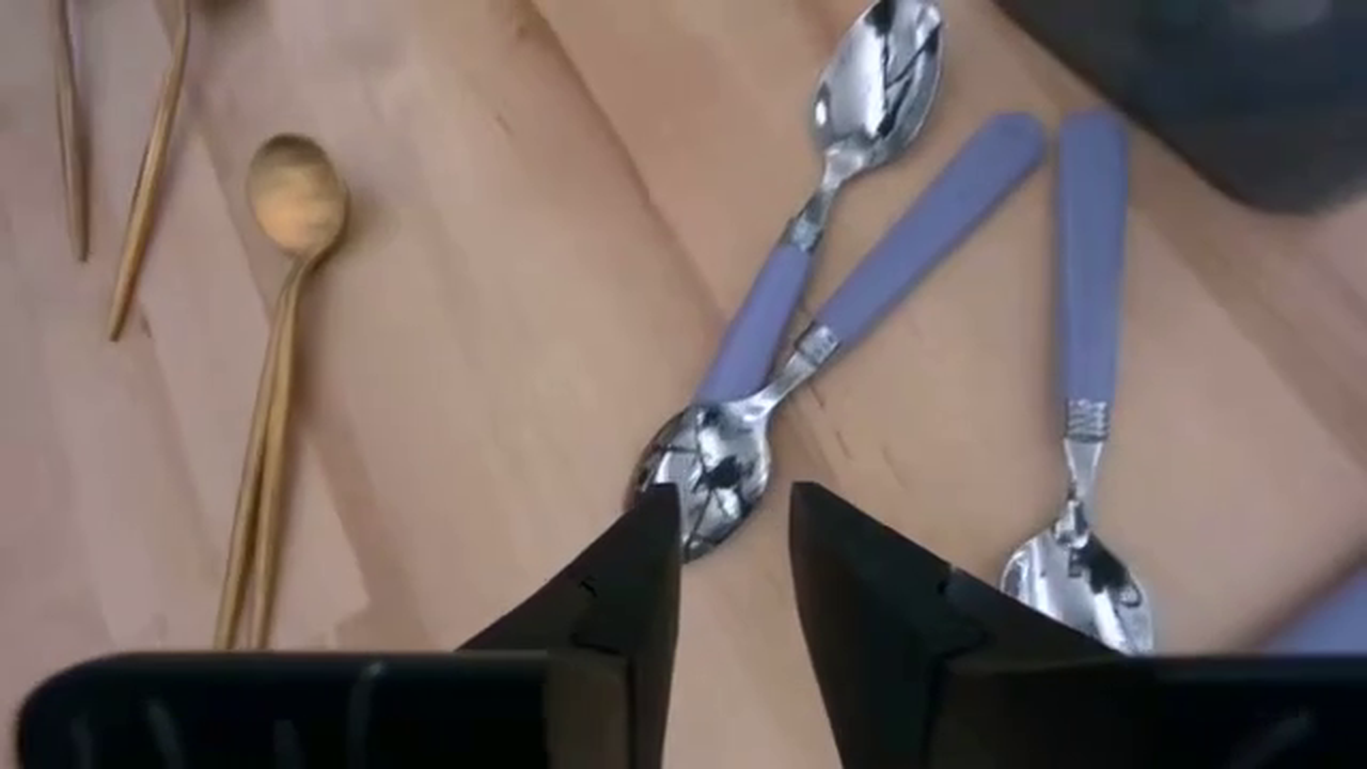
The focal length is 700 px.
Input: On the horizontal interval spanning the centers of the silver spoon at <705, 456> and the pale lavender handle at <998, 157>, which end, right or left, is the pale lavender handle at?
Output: Right
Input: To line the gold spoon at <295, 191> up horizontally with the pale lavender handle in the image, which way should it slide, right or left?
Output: Right
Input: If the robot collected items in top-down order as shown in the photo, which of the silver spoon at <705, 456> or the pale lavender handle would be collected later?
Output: The silver spoon
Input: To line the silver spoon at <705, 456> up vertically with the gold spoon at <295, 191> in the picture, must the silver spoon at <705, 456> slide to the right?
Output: No
